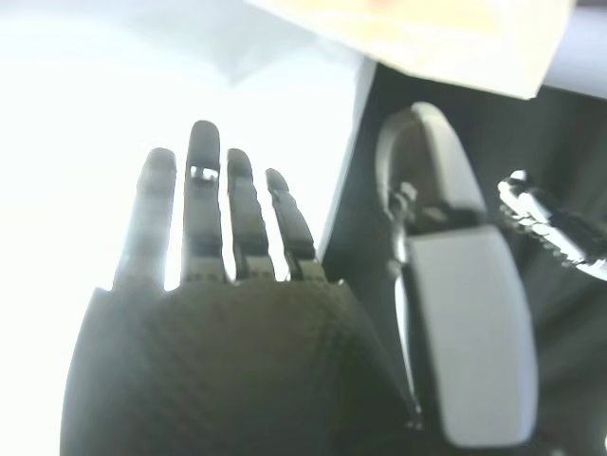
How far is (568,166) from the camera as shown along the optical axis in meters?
0.60

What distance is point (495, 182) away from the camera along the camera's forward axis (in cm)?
63.9

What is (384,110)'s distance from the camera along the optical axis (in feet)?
2.05

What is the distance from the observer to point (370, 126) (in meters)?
0.64

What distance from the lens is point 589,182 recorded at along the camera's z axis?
60.1cm

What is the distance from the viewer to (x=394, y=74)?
1.963 feet
